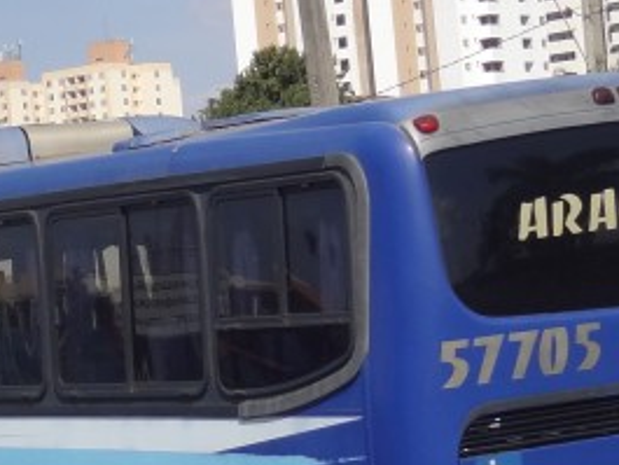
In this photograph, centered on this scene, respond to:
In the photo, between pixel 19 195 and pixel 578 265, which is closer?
pixel 578 265

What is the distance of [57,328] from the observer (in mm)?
10769

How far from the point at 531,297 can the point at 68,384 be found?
8.72ft

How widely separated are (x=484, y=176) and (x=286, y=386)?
1.16 metres

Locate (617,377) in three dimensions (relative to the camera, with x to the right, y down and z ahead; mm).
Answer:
(1178, 555, 8999)

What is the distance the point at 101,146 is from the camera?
12.7m

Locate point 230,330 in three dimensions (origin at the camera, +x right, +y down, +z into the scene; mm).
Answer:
(-326, 403, 9615)

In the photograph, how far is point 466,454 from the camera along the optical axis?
8644 millimetres

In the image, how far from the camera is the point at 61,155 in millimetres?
12693

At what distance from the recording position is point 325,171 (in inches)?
357

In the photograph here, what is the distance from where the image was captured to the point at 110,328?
1041 cm

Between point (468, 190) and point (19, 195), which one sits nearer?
point (468, 190)

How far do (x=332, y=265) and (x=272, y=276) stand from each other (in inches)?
16.9

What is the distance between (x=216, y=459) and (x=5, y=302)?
6.42ft

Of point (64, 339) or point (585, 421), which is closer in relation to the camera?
point (585, 421)

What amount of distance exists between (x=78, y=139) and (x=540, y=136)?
4.20m

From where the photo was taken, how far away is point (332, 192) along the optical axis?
9.04 meters

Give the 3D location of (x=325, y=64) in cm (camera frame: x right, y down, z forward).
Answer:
(13, -140, 1966)

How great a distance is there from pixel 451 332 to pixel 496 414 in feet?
1.16

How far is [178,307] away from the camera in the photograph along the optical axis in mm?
9942

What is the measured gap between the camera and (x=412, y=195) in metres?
8.77
